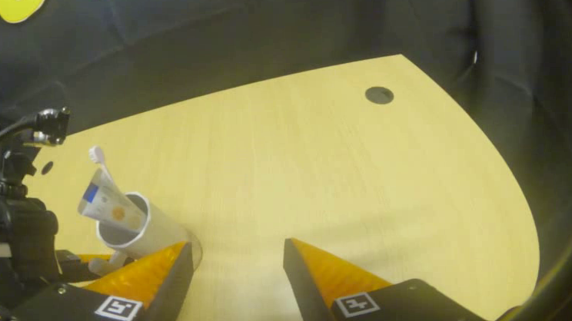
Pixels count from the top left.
Input: Could you work out the distance between the surface at <338, 153> and the surface at <204, 274> (meters)?
Output: It's about 0.260 metres.
Input: Which is closest to the camera between the surface at <59, 89> and the desktop seen at <297, 176>?
Output: Looks like the desktop seen at <297, 176>.
Input: Which is farther from the spot the photo was taken from, the surface at <157, 135> or the surface at <204, 274>?
Output: The farther one is the surface at <157, 135>.
Input: So how far away from us is the surface at <338, 153> in this picture (meters)?
Output: It's 0.361 metres away.
Input: From this vantage point, how far off is the surface at <120, 34> (meters)?
Output: The camera is 0.395 metres from the surface at <120, 34>.
Input: Camera distance of the surface at <376, 93> (meters)?
Output: Roughly 0.443 metres from the viewpoint.
Input: camera to the surface at <274, 174> distance pls
(Unit: meters)
Output: 0.353 metres from the camera.
